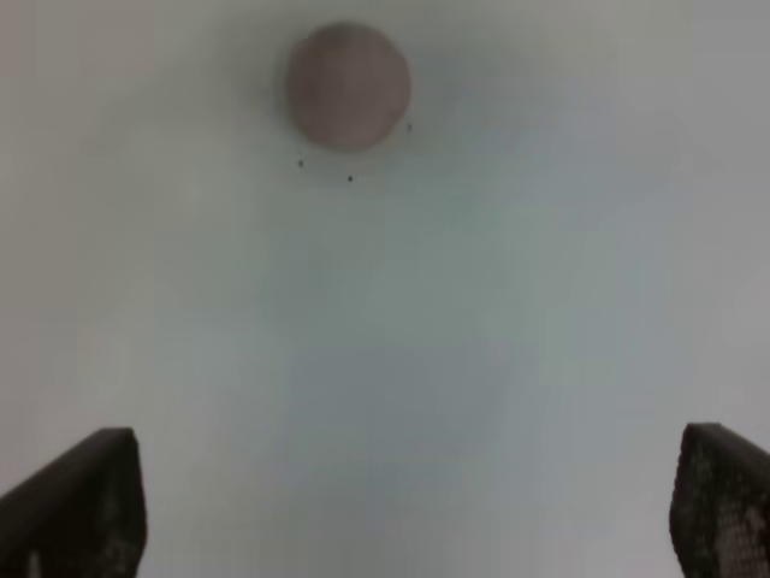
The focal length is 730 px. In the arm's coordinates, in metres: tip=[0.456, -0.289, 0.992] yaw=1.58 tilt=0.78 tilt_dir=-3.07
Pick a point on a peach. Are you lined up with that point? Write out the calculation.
Peach: at (350, 84)
Going straight down, the gripper lands at: (406, 544)
Error right in the picture ≈ -0.025 m
Error up in the picture ≈ 0.216 m
Picture right, in the arm's axes = (cos(yaw), sin(yaw)) = (cos(1.58), sin(1.58)) = (-0.009, 1.000)
Picture up, in the arm's axes = (-sin(yaw), cos(yaw)) = (-1.000, -0.009)
Move = error right × picture right + error up × picture up = -0.025 × (-0.009, 1.000) + 0.216 × (-1.000, -0.009) = (-0.216, -0.027) m
New position = tip + move = (0.456, -0.289) + (-0.216, -0.027) = (0.240, -0.316) m
Distance to move = √((-0.216)² + (-0.027)²) = 0.218 m
Lined up (within 0.02 m)? 0.218 ≥ 0.02, so no
